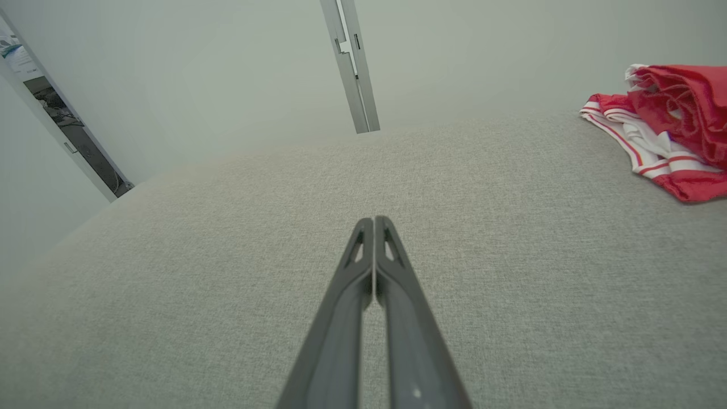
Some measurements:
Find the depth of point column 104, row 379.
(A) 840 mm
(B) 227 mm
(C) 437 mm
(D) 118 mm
B
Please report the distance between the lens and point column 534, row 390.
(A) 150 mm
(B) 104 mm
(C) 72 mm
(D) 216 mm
A
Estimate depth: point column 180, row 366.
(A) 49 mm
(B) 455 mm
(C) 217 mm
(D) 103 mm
C
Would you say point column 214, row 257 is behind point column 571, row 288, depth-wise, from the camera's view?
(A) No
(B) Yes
B
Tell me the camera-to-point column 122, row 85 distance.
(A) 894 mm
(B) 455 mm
A
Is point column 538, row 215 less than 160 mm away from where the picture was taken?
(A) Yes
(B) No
B
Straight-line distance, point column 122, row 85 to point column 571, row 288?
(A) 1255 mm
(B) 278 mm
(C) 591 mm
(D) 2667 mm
A
